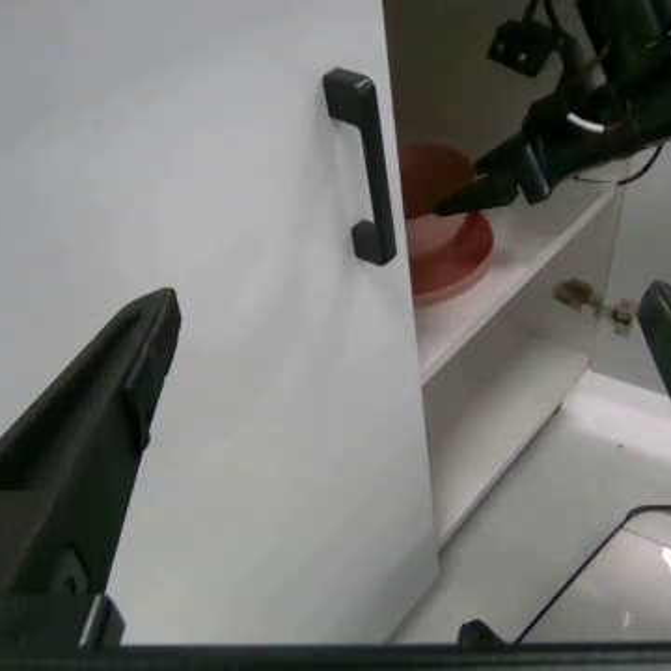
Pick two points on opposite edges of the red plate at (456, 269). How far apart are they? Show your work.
Actual span ~ 4.7 cm
Opposite edges: (440, 248), (470, 286)
Span in pixels = sqrt((470 - 440)**2 + (286 - 248)**2) = 48 px
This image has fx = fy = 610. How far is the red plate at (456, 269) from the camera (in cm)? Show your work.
Distance from the camera = focal length * actual span / span in pixels = 610 * 4.7 / 48 = 59.7 cm
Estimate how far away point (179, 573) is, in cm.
32.2
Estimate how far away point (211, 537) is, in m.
0.33
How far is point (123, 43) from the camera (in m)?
0.19
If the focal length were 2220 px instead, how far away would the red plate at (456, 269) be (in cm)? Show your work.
Distance from the camera = focal length * actual span / span in pixels = 2220 * 4.7 / 48 = 217.4 cm
